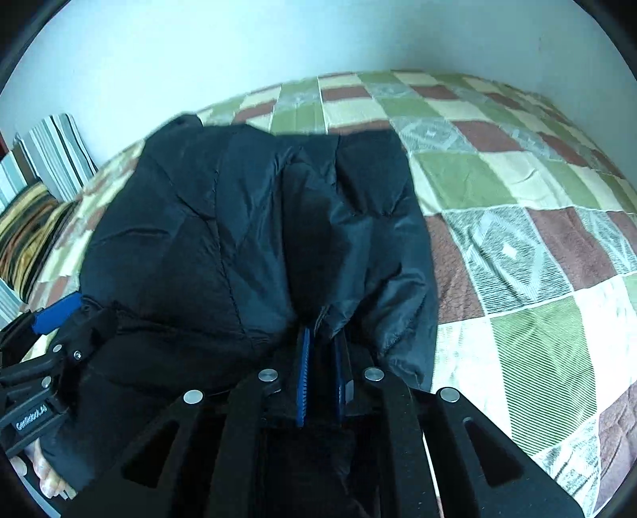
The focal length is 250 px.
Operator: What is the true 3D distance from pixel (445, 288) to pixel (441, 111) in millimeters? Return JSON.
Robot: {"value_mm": 353}
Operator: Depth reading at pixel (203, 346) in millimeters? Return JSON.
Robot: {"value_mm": 115}
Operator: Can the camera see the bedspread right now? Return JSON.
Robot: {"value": true}
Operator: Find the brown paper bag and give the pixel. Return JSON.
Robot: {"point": null}
